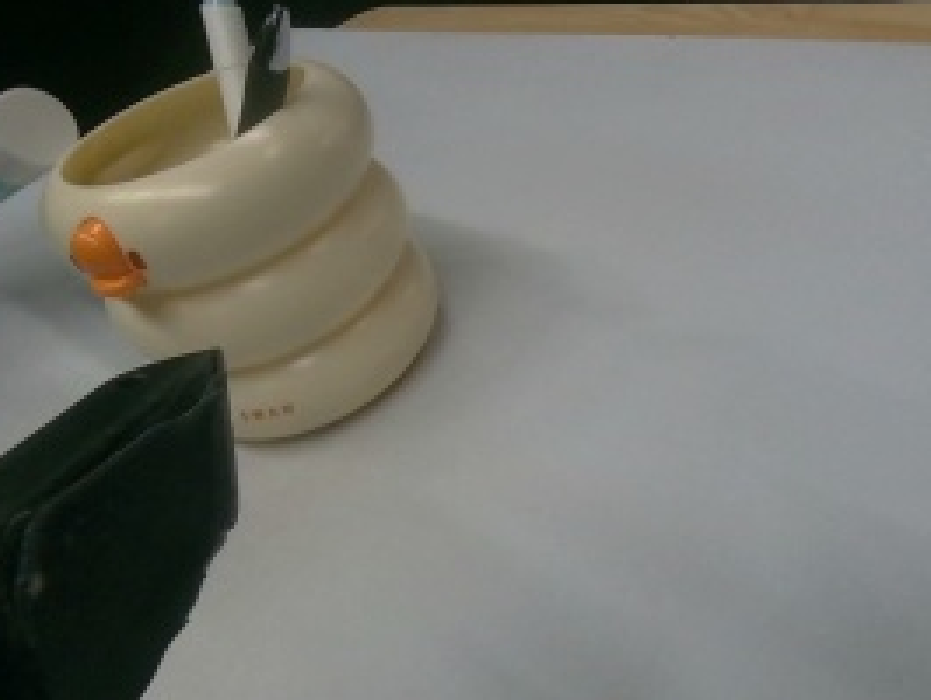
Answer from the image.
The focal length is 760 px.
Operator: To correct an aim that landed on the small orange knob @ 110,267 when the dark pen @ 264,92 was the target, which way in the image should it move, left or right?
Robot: right
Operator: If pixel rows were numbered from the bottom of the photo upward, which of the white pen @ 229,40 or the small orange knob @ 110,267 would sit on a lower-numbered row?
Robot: the small orange knob
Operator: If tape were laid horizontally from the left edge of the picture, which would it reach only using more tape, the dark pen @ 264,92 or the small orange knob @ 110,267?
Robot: the dark pen
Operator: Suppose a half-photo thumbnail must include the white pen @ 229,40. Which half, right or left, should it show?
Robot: left
